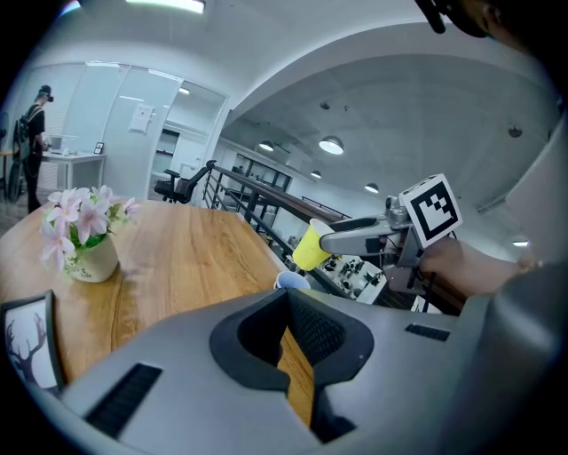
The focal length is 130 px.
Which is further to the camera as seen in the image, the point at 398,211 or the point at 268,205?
the point at 268,205

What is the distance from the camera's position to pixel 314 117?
3.14 meters

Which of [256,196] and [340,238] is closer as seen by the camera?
[340,238]

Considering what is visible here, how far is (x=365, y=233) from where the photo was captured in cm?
15.6

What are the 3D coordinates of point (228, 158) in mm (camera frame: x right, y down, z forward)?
(-2312, -2757, 5031)

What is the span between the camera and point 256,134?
4.82 m

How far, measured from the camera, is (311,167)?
585.2 centimetres

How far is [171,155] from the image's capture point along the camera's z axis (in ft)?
11.19

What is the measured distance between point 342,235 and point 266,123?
5560 mm

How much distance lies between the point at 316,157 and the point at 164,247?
20.565ft

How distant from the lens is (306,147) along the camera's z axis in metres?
5.10

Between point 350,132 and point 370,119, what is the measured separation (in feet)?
2.83

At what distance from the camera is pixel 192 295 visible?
0.764 feet

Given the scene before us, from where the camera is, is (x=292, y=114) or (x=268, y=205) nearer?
(x=292, y=114)

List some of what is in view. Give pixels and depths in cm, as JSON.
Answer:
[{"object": "yellow cup", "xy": [309, 247], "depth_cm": 21.3}, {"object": "blue cup", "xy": [290, 281], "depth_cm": 29.4}]

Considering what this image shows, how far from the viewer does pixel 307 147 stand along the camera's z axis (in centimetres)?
509.0

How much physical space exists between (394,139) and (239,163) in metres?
5.63

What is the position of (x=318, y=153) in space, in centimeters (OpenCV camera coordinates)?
(144.8, -302.9, 520.2)
